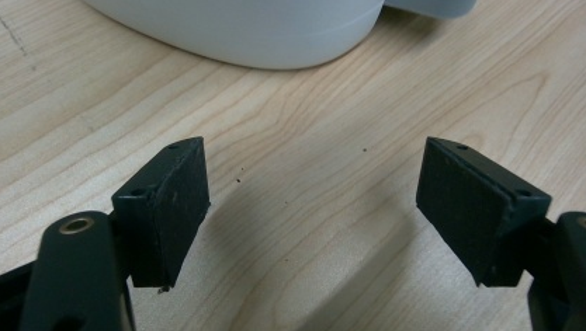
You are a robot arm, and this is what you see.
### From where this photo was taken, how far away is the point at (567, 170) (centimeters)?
11.6 centimeters

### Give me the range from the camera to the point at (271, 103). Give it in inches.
5.0 inches

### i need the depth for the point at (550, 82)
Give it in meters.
0.135 meters

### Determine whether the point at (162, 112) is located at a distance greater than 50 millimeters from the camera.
yes

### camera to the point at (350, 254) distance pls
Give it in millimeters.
102 millimeters

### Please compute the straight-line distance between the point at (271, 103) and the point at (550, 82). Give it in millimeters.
124 millimeters

